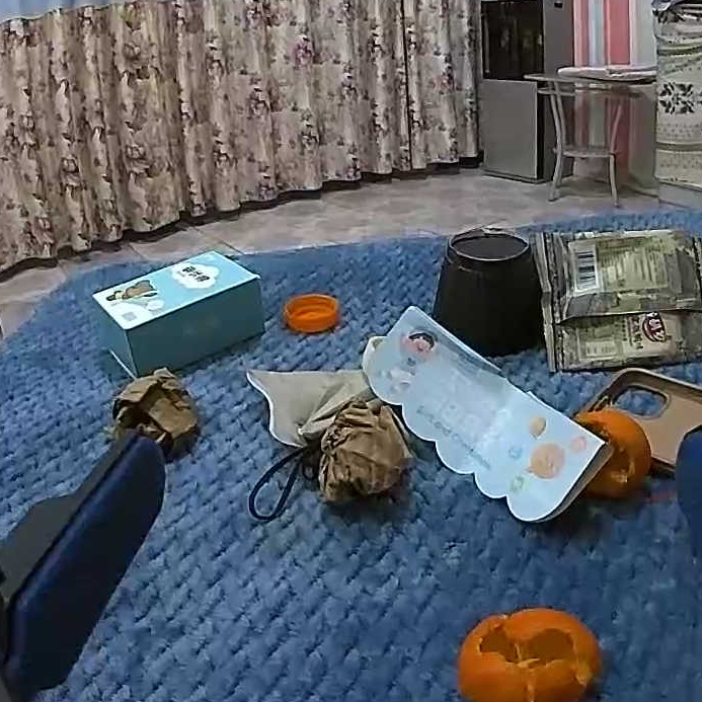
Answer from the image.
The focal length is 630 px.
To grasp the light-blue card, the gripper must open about 2.2 inches.
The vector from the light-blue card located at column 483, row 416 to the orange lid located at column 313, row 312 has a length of 7.7 inches.
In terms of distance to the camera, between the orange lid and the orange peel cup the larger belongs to the orange lid.
